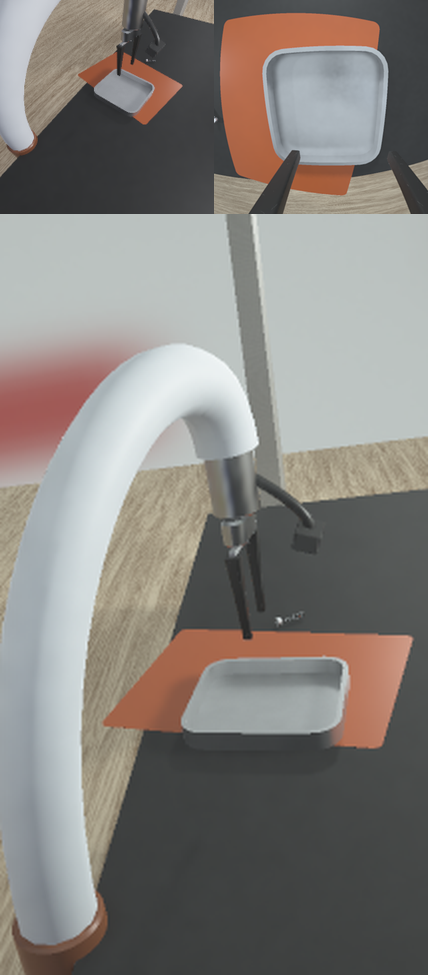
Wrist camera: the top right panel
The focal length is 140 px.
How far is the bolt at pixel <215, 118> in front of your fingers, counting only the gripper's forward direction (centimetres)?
The along-axis distance from the fingertips to the bolt at pixel <215, 118> works out to 12.9cm.
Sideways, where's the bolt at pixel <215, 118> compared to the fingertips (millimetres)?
For the fingers to line up with the bolt at pixel <215, 118>, the hand should shift 291mm left.
